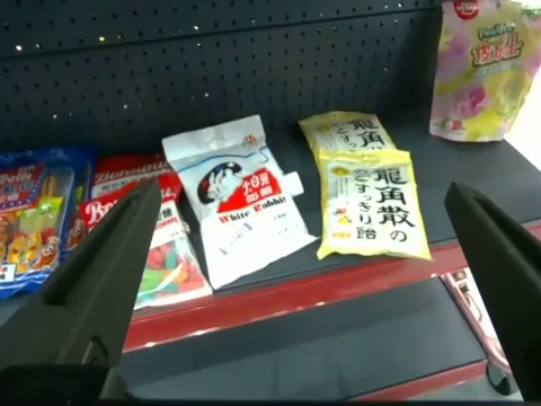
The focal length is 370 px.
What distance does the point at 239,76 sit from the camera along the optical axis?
0.551 m

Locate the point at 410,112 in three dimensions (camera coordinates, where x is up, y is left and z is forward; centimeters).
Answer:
(16.2, -25.1, 65.7)

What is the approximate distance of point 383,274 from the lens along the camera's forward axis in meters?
0.445

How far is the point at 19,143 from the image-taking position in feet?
1.762

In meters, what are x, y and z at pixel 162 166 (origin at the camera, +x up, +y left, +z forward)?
(0.053, 0.158, 0.546)

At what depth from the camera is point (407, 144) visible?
595 mm

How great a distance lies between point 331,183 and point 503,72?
0.319 meters

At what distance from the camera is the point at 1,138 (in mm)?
526

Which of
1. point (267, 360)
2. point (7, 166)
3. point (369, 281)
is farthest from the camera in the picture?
point (267, 360)

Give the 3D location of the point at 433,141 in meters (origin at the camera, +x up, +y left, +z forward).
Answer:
(0.100, -0.268, 0.602)

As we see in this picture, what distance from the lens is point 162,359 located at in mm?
757

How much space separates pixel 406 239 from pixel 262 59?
32.4 cm

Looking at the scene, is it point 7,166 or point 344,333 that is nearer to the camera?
point 7,166

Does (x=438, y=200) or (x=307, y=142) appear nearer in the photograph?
(x=438, y=200)

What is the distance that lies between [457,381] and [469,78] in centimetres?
59.5

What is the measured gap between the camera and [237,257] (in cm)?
43.1

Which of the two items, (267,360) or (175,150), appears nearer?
(175,150)

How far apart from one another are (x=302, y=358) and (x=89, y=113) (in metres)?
0.595

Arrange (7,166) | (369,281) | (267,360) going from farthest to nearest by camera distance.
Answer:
(267,360) > (7,166) > (369,281)

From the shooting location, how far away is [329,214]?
46.5cm

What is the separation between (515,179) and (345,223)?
29.2 centimetres

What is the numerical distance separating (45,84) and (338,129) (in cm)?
42.0

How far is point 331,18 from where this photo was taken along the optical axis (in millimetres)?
524
